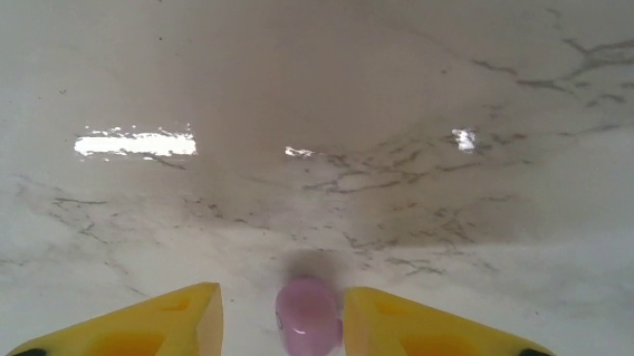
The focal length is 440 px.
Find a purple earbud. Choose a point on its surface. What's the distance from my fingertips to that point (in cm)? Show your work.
Where the fingertips would meet: at (283, 303), depth ≈ 9.3 cm
Purple earbud: at (309, 323), depth ≈ 10.2 cm
Forward = object depth − fingertip depth = 10.2 − 9.3 = 0.9 cm
Right of the fingertips ≈ 0.6 cm
Down from the fingertips ≈ 0.8 cm
Straight-line distance = √(forward² + right² + down²) = √(0.9² + 0.6² + 0.8²) = 1.3 cm
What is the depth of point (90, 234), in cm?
11.2
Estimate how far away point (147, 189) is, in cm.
10.3
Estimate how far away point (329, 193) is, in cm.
9.8
